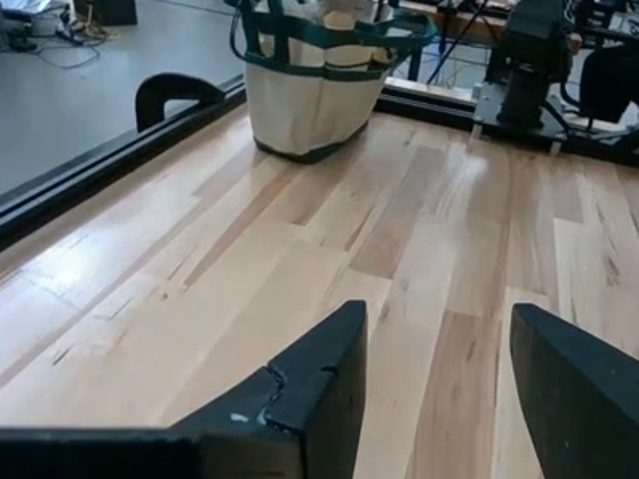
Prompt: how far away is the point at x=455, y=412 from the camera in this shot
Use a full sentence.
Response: Seen from the camera, the point at x=455, y=412 lies at a depth of 299 mm.

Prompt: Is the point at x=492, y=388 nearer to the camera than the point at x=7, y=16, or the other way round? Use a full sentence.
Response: When the point at x=7, y=16 and the point at x=492, y=388 are compared by distance to the camera, the closer is the point at x=492, y=388.

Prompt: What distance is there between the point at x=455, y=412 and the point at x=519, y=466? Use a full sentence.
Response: Going straight from the point at x=455, y=412 to the point at x=519, y=466 covers 46 mm.

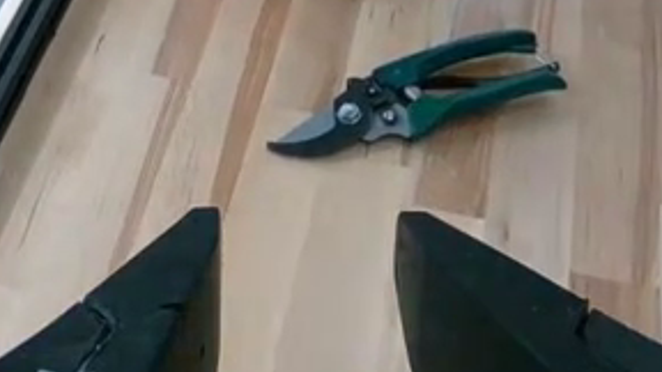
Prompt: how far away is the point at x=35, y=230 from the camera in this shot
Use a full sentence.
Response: Seen from the camera, the point at x=35, y=230 lies at a depth of 388 mm.

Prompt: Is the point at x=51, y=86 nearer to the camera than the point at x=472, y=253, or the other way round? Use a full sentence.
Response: When the point at x=472, y=253 and the point at x=51, y=86 are compared by distance to the camera, the closer is the point at x=472, y=253.

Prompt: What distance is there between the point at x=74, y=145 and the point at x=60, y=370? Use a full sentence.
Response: Going straight from the point at x=74, y=145 to the point at x=60, y=370 covers 377 mm.

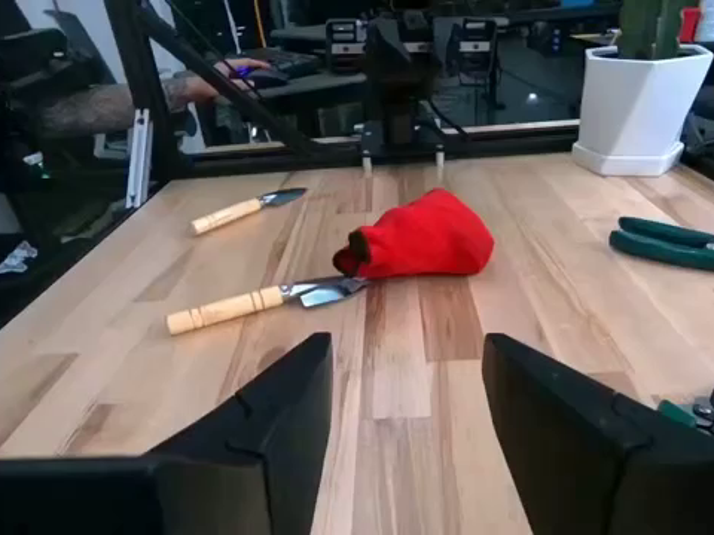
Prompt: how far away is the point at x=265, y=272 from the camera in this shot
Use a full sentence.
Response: Seen from the camera, the point at x=265, y=272 lies at a depth of 466 mm.

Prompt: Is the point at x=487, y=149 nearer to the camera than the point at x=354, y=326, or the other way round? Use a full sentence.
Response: When the point at x=354, y=326 and the point at x=487, y=149 are compared by distance to the camera, the closer is the point at x=354, y=326.

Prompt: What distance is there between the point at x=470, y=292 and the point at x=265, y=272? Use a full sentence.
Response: Going straight from the point at x=470, y=292 to the point at x=265, y=272 covers 195 mm.

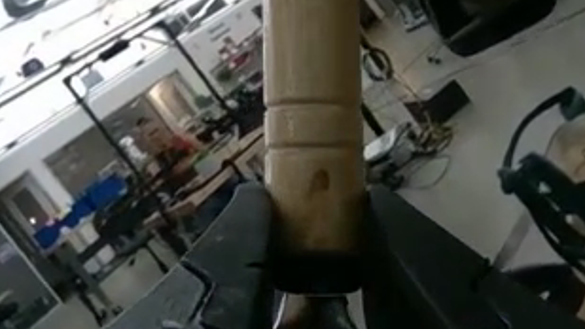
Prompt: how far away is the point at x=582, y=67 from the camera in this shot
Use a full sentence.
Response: Seen from the camera, the point at x=582, y=67 lies at a depth of 3852 mm.

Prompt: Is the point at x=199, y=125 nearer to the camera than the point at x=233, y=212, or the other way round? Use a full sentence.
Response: When the point at x=233, y=212 and the point at x=199, y=125 are compared by distance to the camera, the closer is the point at x=233, y=212.

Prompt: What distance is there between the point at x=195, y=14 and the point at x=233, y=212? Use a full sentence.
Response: Going straight from the point at x=195, y=14 to the point at x=233, y=212 covers 5044 mm.

